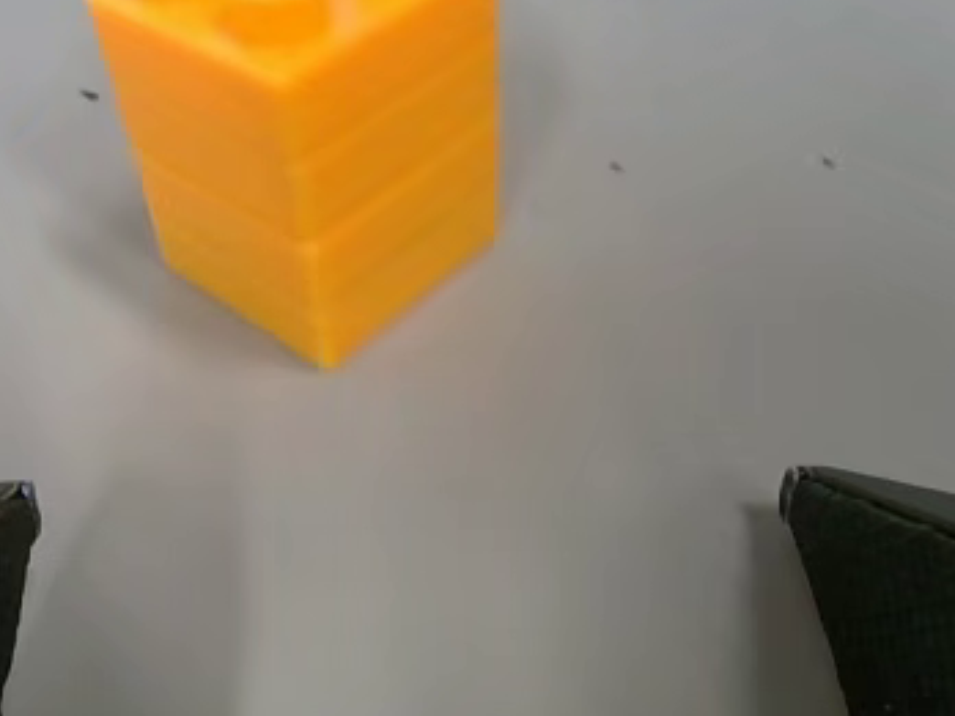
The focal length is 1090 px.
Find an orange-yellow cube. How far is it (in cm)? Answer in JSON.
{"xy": [297, 42], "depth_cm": 9.6}
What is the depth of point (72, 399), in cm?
12.2
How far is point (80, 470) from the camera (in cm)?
11.4
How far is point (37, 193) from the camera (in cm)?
14.5
